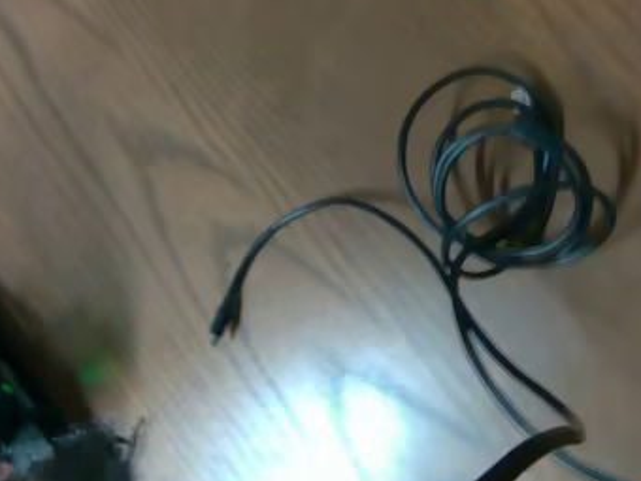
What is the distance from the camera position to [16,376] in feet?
1.438

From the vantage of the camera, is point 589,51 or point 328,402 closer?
point 589,51

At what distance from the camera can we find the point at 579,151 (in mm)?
321

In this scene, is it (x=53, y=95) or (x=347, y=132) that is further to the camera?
(x=53, y=95)

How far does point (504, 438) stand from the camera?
12.68 inches

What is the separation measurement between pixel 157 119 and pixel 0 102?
0.468 feet

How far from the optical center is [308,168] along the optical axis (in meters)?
0.386

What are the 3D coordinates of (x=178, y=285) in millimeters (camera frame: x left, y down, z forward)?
(92, 30, 416)

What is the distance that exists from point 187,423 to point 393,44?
0.271m

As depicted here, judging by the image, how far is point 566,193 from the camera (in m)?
0.321

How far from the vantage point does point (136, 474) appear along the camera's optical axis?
0.415 meters

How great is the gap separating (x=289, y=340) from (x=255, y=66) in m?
0.177

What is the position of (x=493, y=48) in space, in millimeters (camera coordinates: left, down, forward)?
(-100, -111, 346)

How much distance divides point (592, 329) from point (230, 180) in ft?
0.786

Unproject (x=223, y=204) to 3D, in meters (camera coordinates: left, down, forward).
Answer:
(0.061, -0.023, 0.408)

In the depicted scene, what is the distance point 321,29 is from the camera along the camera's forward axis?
15.40 inches

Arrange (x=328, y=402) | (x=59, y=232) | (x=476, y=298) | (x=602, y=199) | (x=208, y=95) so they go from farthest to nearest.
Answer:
(x=59, y=232) → (x=208, y=95) → (x=328, y=402) → (x=476, y=298) → (x=602, y=199)

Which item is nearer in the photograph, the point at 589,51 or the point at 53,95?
the point at 589,51

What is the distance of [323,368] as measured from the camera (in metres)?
0.369

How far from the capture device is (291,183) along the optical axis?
0.389 m

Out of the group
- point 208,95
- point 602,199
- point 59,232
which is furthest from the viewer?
point 59,232

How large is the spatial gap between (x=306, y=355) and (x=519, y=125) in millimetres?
184

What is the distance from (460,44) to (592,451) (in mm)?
240
